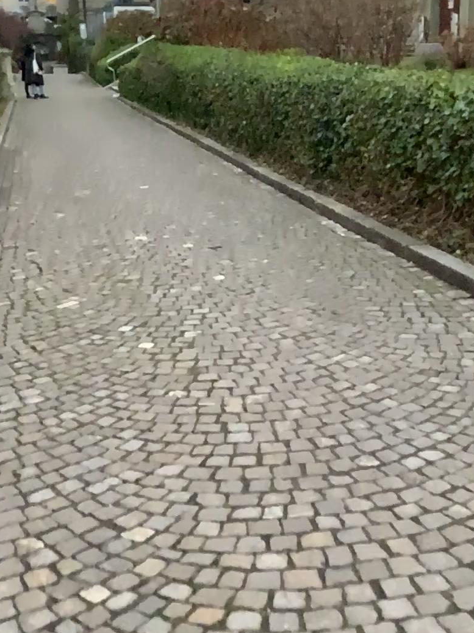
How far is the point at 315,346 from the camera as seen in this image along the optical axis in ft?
15.4

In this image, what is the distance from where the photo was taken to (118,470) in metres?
3.50

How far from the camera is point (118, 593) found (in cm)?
271

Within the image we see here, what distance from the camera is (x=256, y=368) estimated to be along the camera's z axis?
4421 mm

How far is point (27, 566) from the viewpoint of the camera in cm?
289

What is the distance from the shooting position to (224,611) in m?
2.59

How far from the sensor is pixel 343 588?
2.66 m

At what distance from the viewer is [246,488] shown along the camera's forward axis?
10.9 ft

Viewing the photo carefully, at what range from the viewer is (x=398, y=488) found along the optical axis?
3.25 m
